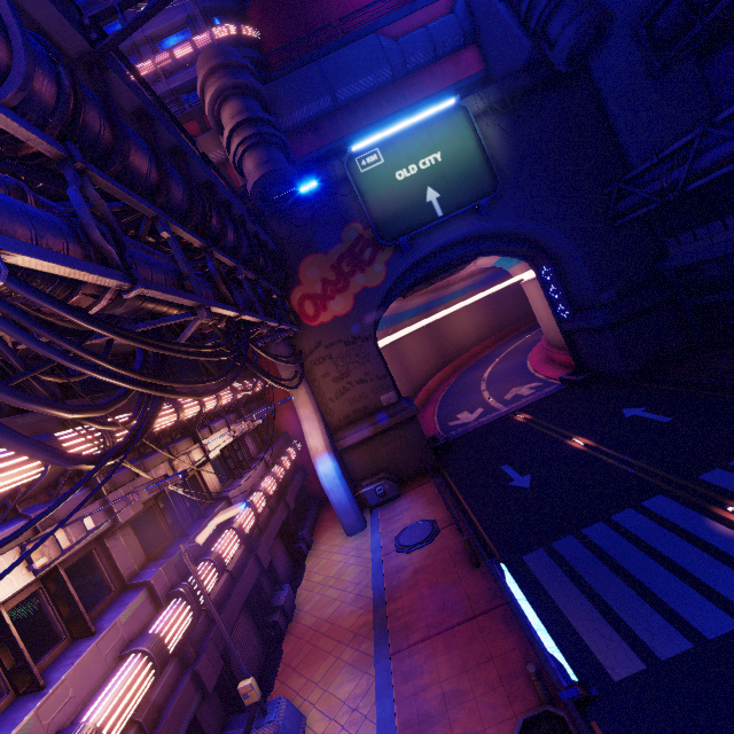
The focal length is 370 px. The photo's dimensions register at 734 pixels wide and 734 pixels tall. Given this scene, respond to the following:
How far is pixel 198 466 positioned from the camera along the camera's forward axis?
13.7 metres

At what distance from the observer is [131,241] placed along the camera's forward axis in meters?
8.62

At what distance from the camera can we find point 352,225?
21.5 meters

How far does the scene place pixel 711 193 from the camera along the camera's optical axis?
1820cm

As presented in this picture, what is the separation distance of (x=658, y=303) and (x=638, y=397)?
6320 millimetres

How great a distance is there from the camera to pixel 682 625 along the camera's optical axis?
26.4ft

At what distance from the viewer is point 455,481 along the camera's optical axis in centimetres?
1955

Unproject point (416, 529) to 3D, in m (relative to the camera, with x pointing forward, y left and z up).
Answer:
(16.11, -2.19, -7.12)

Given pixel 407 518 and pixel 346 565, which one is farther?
pixel 407 518

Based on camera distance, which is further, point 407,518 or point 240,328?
point 407,518

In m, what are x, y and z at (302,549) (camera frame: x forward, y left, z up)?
(18.38, 3.24, -9.16)

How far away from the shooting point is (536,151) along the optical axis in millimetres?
21344

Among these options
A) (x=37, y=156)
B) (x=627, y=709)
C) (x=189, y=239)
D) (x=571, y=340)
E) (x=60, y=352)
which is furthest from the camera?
(x=571, y=340)

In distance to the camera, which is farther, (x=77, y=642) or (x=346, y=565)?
(x=346, y=565)

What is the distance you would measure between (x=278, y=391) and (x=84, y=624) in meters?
16.9

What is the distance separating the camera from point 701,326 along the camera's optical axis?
20703mm

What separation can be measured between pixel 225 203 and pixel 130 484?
31.6 feet

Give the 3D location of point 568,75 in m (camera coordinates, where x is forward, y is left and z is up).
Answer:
(21.12, -11.59, 16.80)

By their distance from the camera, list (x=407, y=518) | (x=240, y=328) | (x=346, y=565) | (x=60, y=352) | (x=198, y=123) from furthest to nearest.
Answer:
(x=198, y=123) > (x=407, y=518) > (x=346, y=565) > (x=240, y=328) > (x=60, y=352)

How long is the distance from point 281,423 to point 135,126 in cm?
1820

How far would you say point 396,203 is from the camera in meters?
20.8

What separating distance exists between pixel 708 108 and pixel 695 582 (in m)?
22.6

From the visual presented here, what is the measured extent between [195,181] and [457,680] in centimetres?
1557
